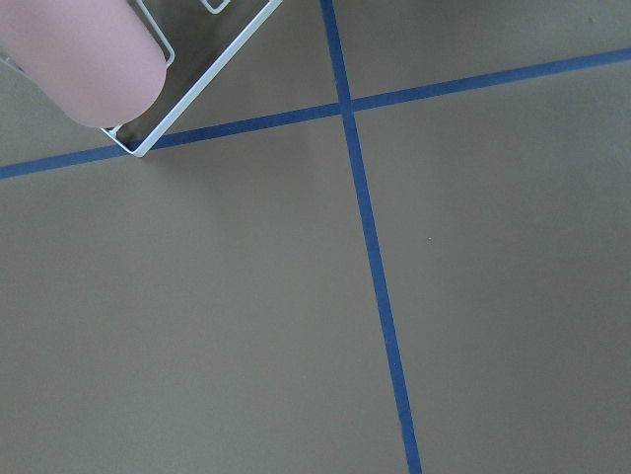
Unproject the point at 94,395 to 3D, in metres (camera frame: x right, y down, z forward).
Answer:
(-0.176, 0.123, 0.363)

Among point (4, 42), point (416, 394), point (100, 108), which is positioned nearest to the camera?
point (4, 42)

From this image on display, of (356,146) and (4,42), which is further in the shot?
(356,146)

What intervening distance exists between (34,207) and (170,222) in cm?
11.2

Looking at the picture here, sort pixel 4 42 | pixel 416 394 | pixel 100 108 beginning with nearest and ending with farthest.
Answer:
pixel 4 42
pixel 100 108
pixel 416 394

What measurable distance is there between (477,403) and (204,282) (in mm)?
234

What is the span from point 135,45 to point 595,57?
0.343 meters

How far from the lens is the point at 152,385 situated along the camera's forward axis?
363mm

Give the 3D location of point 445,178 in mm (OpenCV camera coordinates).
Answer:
(102, -49, 363)

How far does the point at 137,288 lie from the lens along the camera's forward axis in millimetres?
365

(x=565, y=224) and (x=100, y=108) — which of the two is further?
(x=565, y=224)

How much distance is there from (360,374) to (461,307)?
0.095 meters

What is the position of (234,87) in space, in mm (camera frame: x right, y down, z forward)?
(-66, -122, 369)

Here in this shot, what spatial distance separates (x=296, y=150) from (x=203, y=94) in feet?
0.288

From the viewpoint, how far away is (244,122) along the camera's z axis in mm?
368

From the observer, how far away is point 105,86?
27.3cm

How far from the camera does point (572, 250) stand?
0.359 meters

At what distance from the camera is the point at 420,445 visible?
0.357 metres

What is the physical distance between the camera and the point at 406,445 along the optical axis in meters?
0.357

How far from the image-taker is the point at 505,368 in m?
0.357

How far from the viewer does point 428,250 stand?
362 millimetres

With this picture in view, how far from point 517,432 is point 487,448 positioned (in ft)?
0.087

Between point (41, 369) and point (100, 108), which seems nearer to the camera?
point (100, 108)
